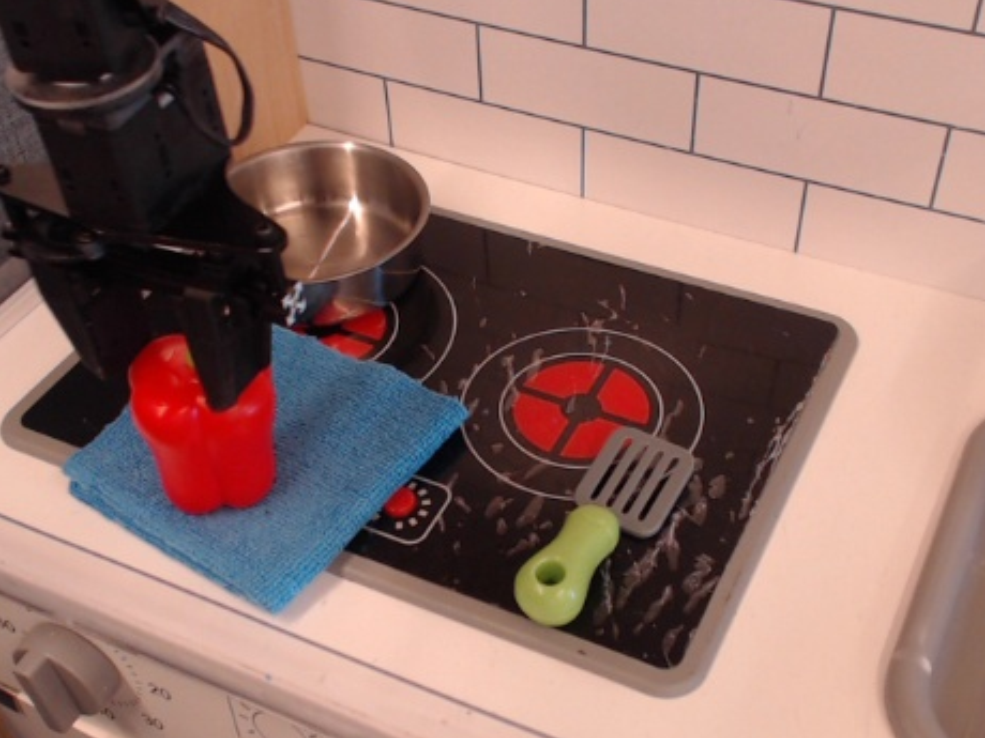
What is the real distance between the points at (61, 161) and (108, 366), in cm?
8.3
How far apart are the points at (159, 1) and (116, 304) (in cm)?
11.2
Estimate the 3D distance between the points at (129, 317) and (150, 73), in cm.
10.6
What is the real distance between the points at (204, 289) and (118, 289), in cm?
6.2
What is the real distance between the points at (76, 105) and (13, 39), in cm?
2.2
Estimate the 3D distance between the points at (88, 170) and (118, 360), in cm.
8.6
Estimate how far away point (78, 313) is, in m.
0.40
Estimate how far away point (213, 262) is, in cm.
37.3
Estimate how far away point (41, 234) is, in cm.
39.2
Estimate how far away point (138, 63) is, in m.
0.34
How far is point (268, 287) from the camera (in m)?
0.37
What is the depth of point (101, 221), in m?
0.37
